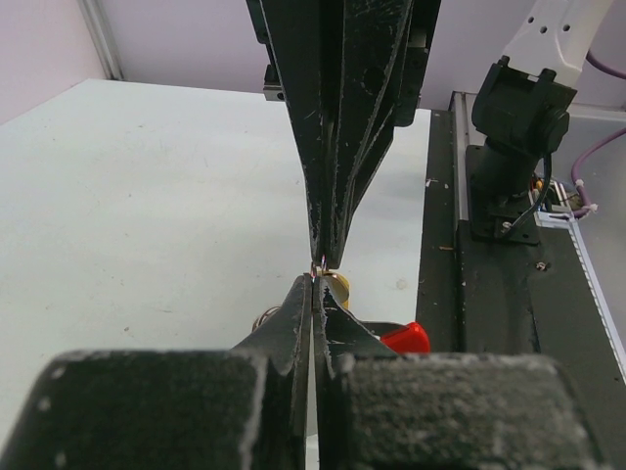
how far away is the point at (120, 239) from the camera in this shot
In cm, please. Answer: ~41.7 cm
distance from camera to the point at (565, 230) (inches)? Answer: ~16.8 in
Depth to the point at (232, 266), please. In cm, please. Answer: ~38.7 cm
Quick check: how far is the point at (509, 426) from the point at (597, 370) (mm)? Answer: ~354 mm
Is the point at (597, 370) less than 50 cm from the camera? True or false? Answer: True
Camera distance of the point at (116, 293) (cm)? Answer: ~36.2 cm
